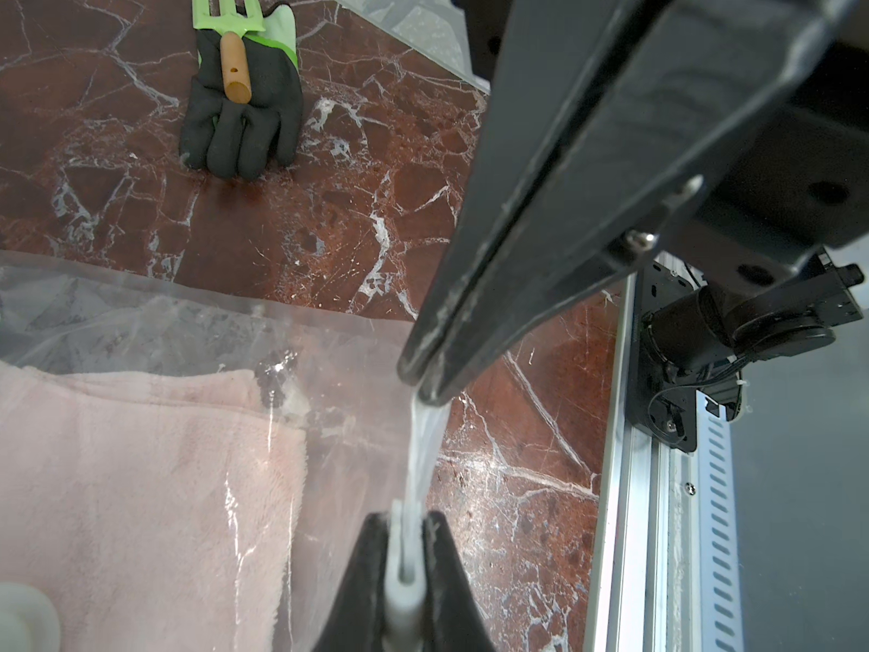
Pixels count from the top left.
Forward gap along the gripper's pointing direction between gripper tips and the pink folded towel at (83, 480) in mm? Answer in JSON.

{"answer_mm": 66}

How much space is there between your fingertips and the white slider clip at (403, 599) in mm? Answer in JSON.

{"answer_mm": 28}

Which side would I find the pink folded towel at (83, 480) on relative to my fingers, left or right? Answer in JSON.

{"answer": "left"}

